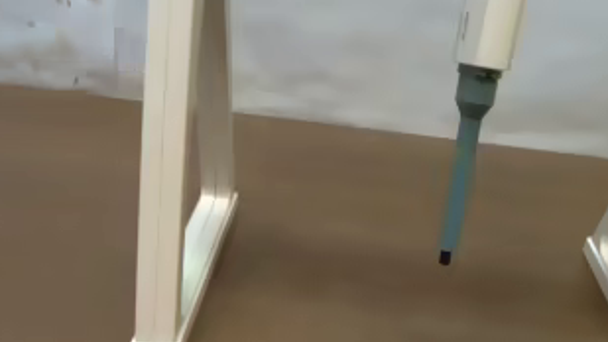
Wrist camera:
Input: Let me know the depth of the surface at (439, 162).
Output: ~57.5 cm
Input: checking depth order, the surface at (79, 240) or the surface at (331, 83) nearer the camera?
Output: The surface at (79, 240)
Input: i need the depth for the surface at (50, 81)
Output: ~65.1 cm
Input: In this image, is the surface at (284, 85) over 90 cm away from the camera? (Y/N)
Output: N
